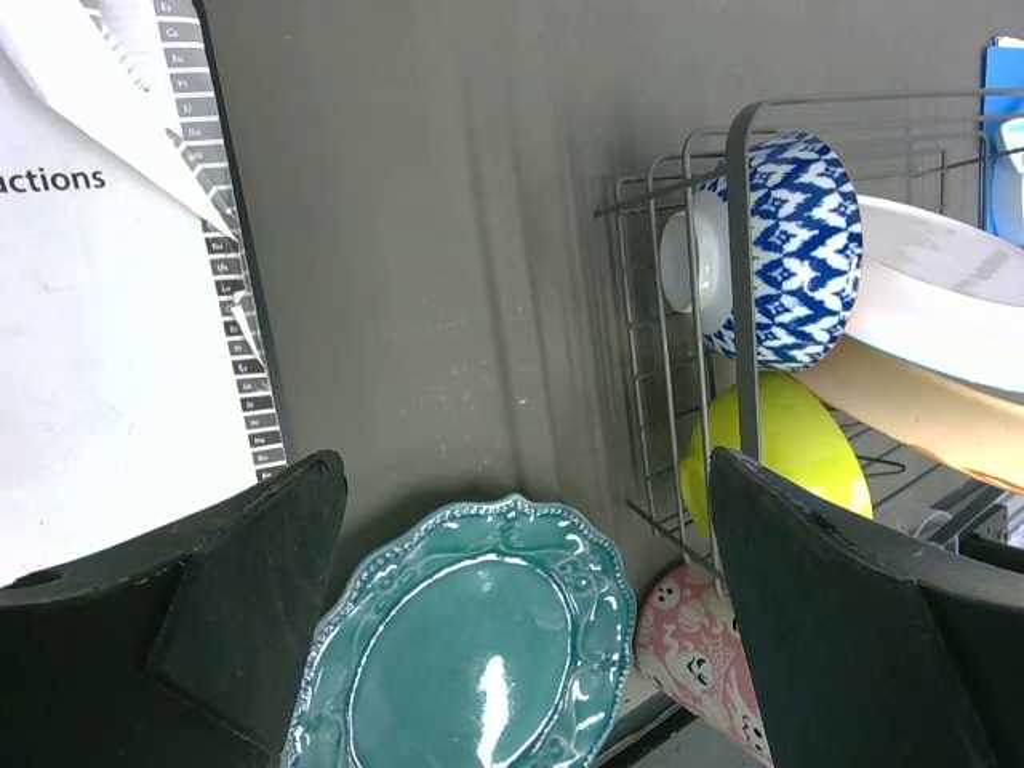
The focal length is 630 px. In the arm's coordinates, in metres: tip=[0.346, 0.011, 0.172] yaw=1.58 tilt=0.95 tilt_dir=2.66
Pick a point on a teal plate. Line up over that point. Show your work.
Teal plate: at (471, 648)
Spot straight below the gripper: (340, 407)
Gap right in the image: about 0.066 m
Gap up in the image: about -0.132 m
Image right, in the arm's axes = (cos(yaw), sin(yaw)) = (cos(1.58), sin(1.58)) = (-0.009, 1.000)
Image up, in the arm's axes = (-sin(yaw), cos(yaw)) = (-1.000, -0.009)
Move = gap right * image right + gap up * image up = 0.066 * (-0.009, 1.000) + (-0.132) * (-1.000, -0.009) = (0.131, 0.067) m
Goal = tip + move = (0.346, 0.011) + (0.131, 0.067) = (0.477, 0.078) m
Length of the move = sqrt(0.131^2 + 0.067^2) = 0.147 m
Lined up already (within 0.02 m)? 0.147 >= 0.02, so no
